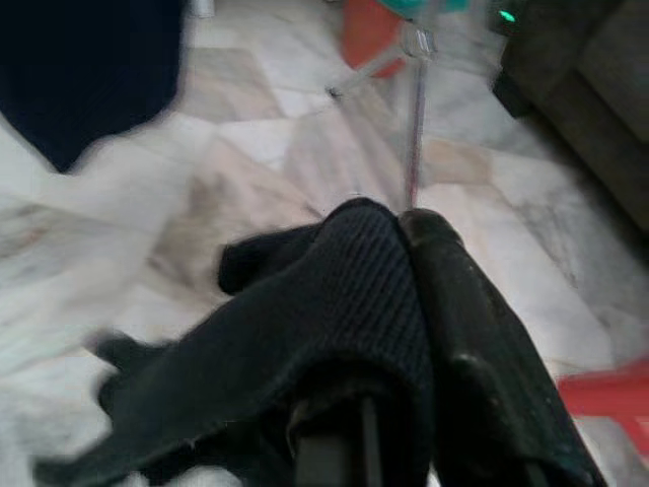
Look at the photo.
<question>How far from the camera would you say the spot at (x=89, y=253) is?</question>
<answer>75.2 centimeters</answer>
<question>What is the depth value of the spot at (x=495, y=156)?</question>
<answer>103.6 centimeters</answer>
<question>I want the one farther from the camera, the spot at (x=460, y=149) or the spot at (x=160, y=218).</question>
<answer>the spot at (x=460, y=149)</answer>
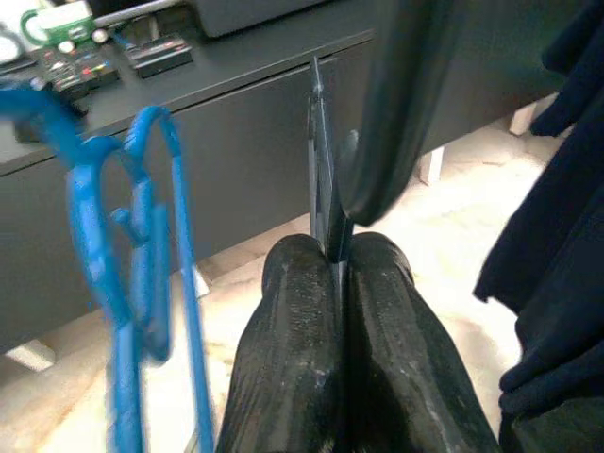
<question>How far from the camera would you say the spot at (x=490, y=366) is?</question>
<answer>78.2 centimeters</answer>
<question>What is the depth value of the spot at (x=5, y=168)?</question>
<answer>48.3 centimeters</answer>
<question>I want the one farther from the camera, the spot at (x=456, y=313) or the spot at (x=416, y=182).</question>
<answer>the spot at (x=416, y=182)</answer>
